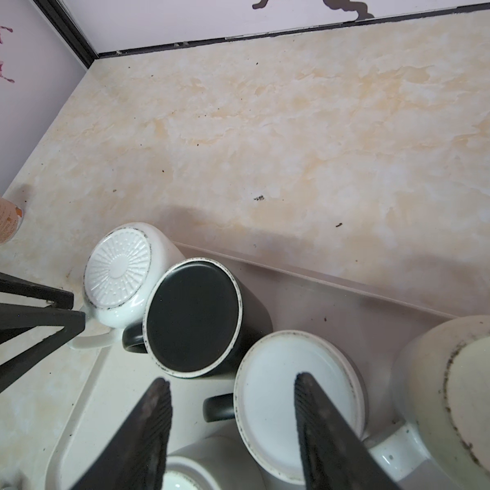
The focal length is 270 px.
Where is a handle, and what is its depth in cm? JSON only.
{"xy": [398, 453], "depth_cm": 15.8}
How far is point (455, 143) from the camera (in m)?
0.283
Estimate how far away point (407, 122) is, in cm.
31.1
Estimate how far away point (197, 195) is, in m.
0.374
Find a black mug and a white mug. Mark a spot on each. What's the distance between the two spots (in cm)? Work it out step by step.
Black mug: pixel (199, 329), depth ≈ 19.1 cm
White mug: pixel (134, 254), depth ≈ 25.1 cm
Gap across the image ≈ 8.0 cm
Depth gap = 25.1 - 19.1 = 6.0 cm
Total distance = √(gap across the image² + depth gap²) = √(8.0² + 6.0²) = 10.0 cm
